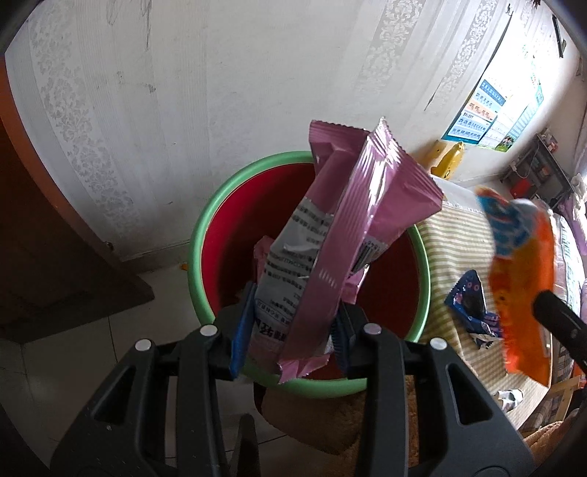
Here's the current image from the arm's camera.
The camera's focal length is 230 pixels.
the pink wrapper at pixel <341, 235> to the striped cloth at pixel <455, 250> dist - 29.3 cm
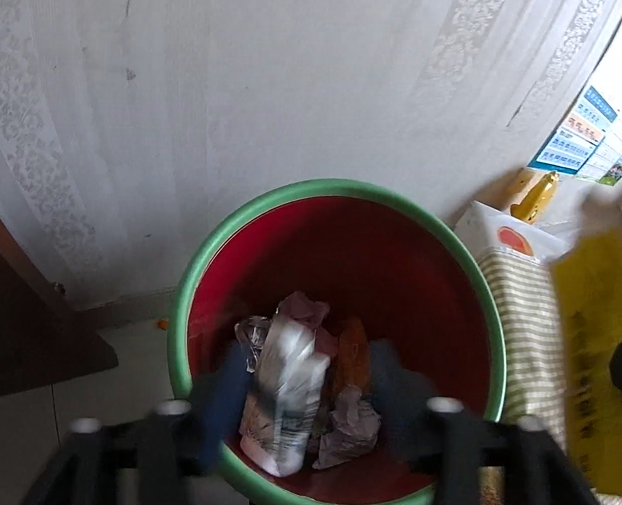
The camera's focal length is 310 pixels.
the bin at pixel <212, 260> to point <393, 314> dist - 20.6 cm
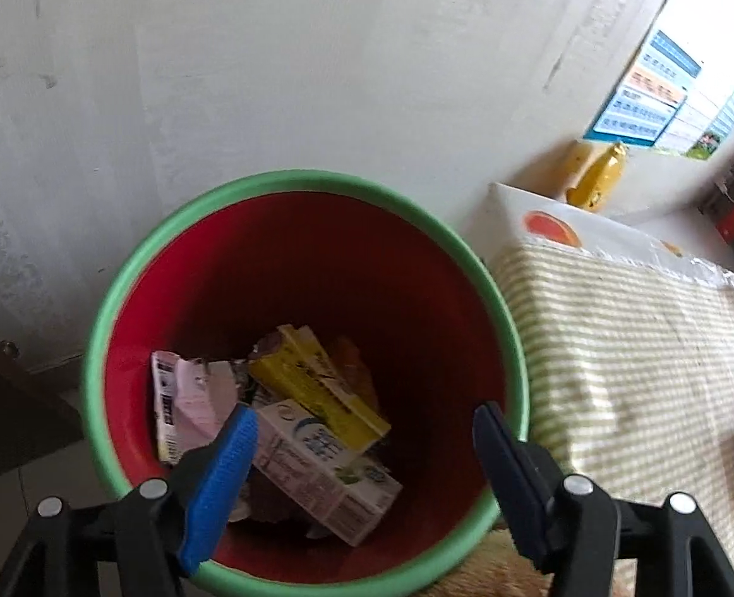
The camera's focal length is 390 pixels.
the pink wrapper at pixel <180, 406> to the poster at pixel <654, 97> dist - 96.5 cm
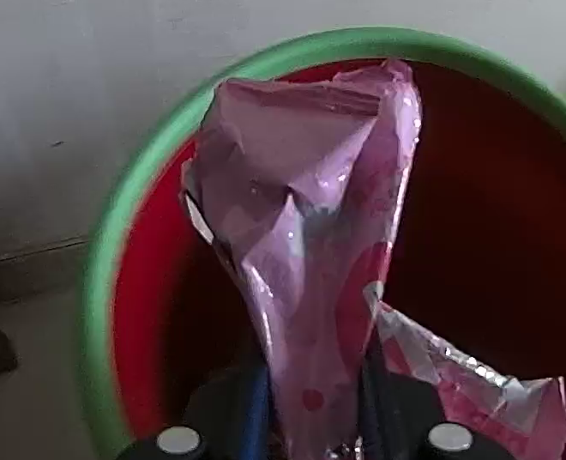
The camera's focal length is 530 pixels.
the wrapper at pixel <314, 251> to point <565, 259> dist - 19.6 cm
